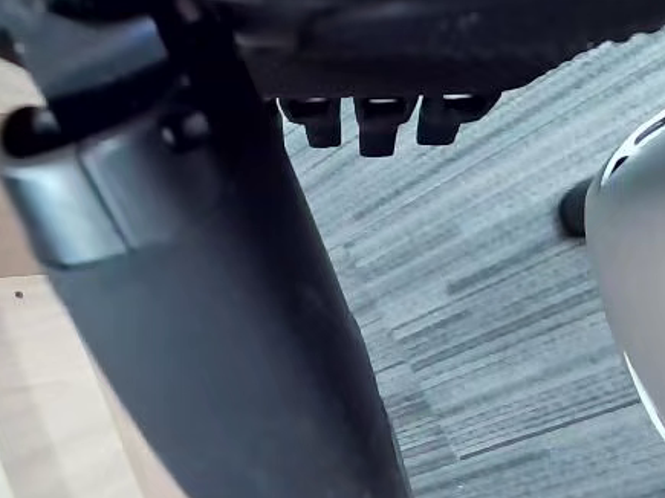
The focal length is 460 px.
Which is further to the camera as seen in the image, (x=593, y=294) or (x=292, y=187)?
(x=593, y=294)

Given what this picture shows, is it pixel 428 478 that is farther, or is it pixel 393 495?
pixel 428 478

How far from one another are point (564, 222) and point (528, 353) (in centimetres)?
16.1

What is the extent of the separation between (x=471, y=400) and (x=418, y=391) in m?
0.067

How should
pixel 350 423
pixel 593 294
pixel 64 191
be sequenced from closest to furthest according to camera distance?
pixel 64 191, pixel 350 423, pixel 593 294

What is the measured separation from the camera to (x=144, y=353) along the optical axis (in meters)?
0.052

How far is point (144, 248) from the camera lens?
4.7 centimetres

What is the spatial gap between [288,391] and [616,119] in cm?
58.8

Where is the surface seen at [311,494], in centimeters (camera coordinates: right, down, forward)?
(-0.3, 3.4, 6.5)

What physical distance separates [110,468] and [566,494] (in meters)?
0.612

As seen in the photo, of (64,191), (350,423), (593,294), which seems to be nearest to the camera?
(64,191)

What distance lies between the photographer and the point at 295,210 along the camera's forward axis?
2.25 inches

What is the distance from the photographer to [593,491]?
21.94 inches

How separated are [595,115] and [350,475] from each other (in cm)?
57.8

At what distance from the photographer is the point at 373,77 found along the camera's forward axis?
65 mm

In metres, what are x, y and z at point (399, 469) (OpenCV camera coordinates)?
(0.011, 0.038, 0.081)

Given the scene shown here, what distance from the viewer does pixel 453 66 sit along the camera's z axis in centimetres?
6.2

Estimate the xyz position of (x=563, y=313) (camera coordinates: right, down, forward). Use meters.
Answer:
(0.266, 0.075, 0.556)

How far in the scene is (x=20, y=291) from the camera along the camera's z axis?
2.183 ft

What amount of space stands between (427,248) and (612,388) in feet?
0.839

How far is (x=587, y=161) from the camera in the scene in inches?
21.18

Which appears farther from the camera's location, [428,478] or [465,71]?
[428,478]

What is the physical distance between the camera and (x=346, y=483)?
0.219 ft
